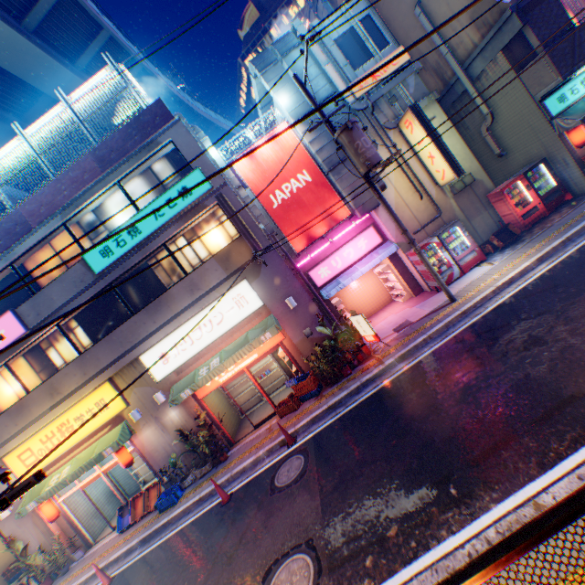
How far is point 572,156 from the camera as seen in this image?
448 inches

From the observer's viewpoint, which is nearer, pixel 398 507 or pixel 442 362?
pixel 398 507

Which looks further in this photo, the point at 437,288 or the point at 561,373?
the point at 437,288

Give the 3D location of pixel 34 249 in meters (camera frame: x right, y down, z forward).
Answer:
(-10.55, -1.74, 11.95)

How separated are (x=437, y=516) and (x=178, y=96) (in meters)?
35.0

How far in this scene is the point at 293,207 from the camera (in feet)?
42.7

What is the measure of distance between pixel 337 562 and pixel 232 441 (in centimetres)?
824

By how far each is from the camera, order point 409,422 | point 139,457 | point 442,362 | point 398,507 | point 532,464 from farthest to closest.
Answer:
point 139,457
point 442,362
point 409,422
point 398,507
point 532,464

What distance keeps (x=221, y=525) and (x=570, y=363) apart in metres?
9.35

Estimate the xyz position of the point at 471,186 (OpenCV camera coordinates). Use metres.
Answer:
(8.04, -4.79, 13.16)

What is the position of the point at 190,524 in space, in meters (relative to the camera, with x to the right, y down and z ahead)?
(-3.27, 7.43, 9.38)

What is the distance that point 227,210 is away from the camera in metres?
10.7

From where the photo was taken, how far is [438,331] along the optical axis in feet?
32.1

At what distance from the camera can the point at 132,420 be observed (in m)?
12.3

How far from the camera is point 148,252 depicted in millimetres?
11594

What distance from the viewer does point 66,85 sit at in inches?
750

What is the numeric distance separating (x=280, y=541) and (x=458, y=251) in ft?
39.4

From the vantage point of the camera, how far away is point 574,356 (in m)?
5.65

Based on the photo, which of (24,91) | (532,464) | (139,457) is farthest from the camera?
(24,91)

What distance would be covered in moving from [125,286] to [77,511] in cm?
1035

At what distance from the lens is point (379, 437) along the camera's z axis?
721 cm

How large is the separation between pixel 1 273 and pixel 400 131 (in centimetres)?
1763

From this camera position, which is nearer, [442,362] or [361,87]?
[442,362]
